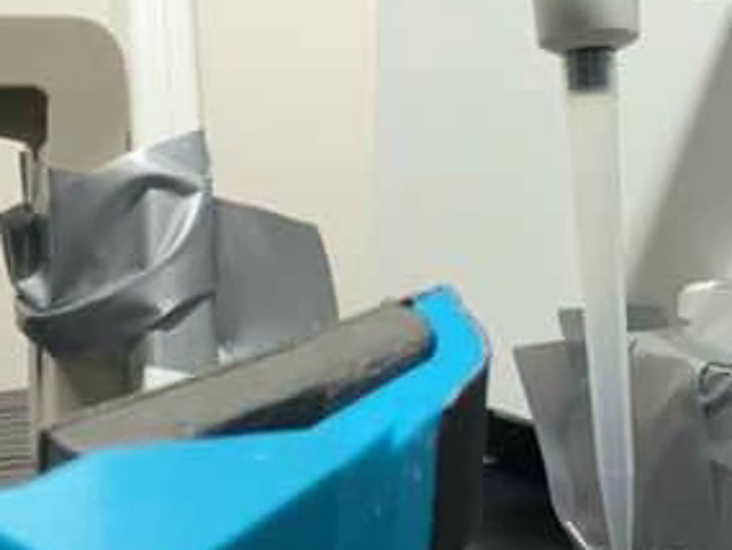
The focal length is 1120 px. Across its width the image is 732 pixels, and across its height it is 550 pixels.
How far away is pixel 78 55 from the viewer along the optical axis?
0.978 feet

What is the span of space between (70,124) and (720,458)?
0.886 ft

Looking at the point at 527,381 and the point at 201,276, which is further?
the point at 527,381

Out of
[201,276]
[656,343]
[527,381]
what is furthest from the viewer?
[527,381]

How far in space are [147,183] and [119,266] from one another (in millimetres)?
23

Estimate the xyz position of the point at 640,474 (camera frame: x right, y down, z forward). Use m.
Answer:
(0.110, 0.079, 0.468)

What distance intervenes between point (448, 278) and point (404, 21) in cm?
15.7

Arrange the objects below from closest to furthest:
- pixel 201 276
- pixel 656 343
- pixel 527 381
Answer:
pixel 201 276 → pixel 656 343 → pixel 527 381

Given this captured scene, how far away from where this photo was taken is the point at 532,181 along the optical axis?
59.5 centimetres

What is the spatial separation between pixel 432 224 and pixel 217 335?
36.9 cm

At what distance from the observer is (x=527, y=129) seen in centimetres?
59.4

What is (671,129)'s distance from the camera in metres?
0.524

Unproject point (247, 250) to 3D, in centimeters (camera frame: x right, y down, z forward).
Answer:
(-3.2, -0.7, 30.2)

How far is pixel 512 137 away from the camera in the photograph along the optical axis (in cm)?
60.5

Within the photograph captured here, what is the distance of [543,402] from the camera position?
0.536 metres

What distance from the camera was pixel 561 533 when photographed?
57.6 cm

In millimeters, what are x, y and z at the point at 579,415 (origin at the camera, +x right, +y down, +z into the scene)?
(97, 63, 526)

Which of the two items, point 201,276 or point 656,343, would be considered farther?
point 656,343

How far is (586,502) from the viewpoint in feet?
1.707

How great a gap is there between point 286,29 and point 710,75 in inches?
22.98

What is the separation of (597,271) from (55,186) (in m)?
0.176

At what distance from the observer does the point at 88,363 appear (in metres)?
0.309

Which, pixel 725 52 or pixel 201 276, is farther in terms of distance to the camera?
pixel 725 52
